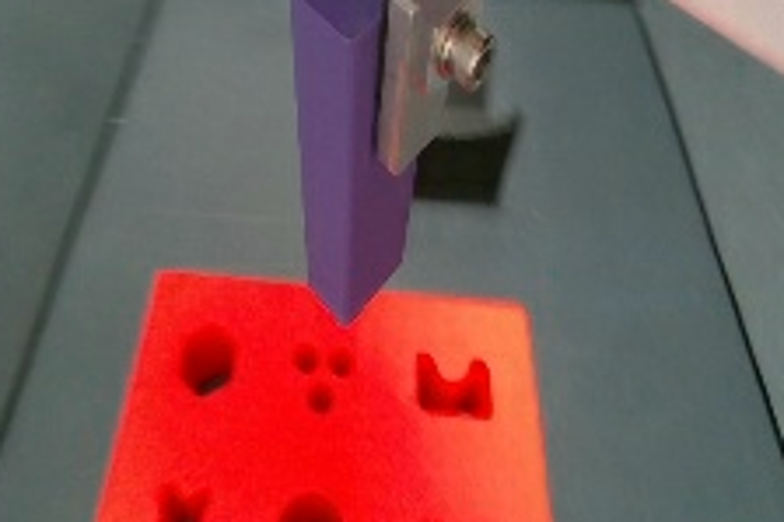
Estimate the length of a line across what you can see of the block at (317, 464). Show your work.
Real size ≈ 22.8 cm
Endpoints: (113, 464), (544, 464)
Apparent size = 544 - 113 = 431 px
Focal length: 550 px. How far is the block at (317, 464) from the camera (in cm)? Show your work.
Depth = focal length · real size / apparent size = 550 · 22.8 / 431 = 29.1 cm
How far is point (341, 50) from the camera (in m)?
0.12
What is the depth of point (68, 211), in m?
0.41
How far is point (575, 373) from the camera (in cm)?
37.2
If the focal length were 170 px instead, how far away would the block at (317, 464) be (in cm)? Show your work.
Depth = focal length · real size / apparent size = 170 · 22.8 / 431 = 9.0 cm
